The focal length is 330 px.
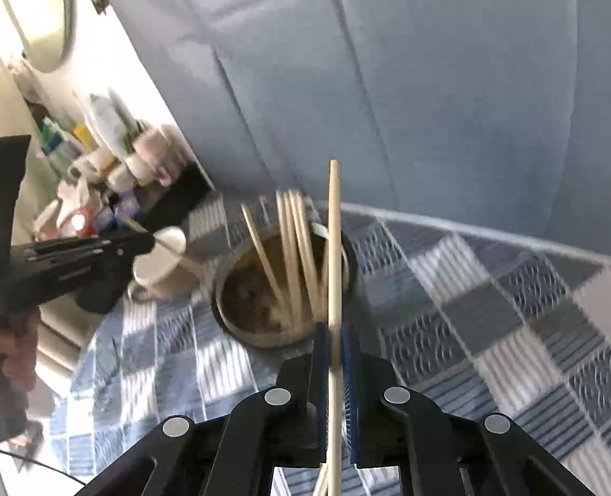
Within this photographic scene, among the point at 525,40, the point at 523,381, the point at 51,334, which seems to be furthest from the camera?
the point at 51,334

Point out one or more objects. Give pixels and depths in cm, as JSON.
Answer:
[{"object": "long chopstick", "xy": [334, 270], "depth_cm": 13.5}]

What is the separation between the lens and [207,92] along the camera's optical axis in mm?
432

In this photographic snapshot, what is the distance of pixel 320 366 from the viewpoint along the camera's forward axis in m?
0.093

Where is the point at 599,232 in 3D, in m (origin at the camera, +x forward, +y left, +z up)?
(0.259, -0.332, 0.019)

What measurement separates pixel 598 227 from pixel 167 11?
1.978ft

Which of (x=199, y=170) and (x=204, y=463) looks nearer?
(x=204, y=463)

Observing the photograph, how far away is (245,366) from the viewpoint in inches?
14.48

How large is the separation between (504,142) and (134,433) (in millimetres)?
558

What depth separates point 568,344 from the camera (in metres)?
0.250

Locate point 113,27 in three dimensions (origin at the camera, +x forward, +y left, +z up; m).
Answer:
(0.398, 0.343, 0.380)

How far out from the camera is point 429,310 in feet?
1.117

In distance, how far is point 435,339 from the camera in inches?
12.48

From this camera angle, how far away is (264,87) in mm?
373

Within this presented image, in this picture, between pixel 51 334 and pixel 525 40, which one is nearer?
pixel 525 40

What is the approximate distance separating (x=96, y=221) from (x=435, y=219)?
2.102 ft

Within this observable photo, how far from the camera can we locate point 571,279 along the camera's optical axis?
290 mm

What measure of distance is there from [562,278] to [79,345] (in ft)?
4.354
